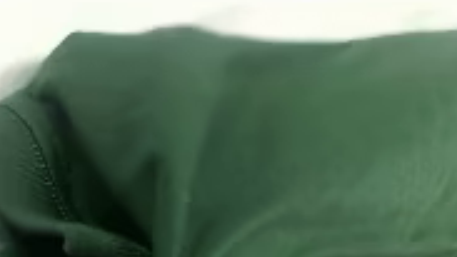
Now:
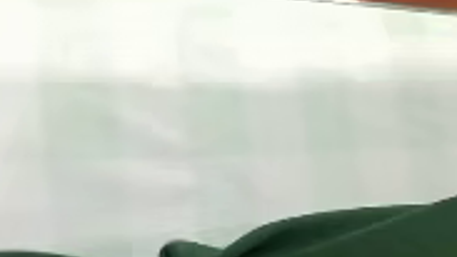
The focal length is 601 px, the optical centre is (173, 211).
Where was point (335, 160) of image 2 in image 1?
out of view
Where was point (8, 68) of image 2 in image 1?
out of view
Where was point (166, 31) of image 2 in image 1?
out of view
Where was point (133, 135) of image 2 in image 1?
out of view
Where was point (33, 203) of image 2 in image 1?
out of view
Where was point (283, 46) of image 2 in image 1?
out of view
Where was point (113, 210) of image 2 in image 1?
out of view
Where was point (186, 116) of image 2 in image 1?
out of view
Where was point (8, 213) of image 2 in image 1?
out of view
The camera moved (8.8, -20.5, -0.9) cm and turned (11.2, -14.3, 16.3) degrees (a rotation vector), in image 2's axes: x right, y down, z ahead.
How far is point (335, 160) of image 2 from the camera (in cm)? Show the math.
Match in image 1: out of view, so can't triangulate
Depth ≈ 36.0 cm
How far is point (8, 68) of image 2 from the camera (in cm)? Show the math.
Match in image 1: out of view, so can't triangulate
Depth ≈ 28.4 cm
